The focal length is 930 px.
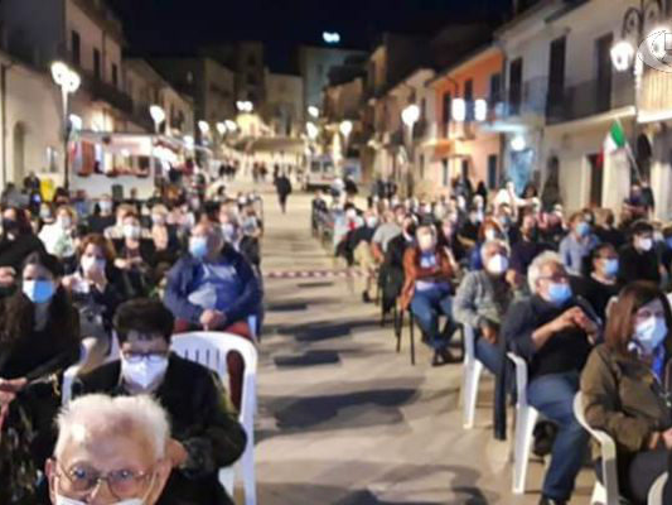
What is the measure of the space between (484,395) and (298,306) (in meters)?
5.20

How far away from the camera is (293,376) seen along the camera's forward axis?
26.5ft

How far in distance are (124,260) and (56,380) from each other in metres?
3.07

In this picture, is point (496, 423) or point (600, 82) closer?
point (496, 423)

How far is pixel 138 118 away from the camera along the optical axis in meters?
43.3

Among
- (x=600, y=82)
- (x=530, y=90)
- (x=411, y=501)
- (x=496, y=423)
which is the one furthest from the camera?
(x=530, y=90)

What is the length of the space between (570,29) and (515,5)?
5.71 metres

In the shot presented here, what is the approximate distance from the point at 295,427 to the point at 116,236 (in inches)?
165

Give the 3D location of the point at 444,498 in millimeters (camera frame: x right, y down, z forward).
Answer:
(604, 1365, 5191)

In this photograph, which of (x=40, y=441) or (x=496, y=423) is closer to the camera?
(x=40, y=441)

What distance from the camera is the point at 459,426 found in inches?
260

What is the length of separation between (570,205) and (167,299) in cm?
1811

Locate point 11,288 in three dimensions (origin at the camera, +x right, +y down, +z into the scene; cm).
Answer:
(-232, 26, 673)

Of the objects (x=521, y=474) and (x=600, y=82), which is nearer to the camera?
(x=521, y=474)

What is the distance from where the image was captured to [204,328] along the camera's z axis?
653 centimetres

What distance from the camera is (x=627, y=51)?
1549 centimetres

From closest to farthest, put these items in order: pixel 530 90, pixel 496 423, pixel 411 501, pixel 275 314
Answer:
pixel 411 501, pixel 496 423, pixel 275 314, pixel 530 90

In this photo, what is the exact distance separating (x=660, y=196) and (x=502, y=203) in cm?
408

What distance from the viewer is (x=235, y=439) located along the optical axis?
11.6ft

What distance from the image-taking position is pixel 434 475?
555cm

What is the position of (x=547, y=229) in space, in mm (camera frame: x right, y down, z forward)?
(2949, -325, 12959)

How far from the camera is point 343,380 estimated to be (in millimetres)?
7984

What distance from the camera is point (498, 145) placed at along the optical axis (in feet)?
98.5
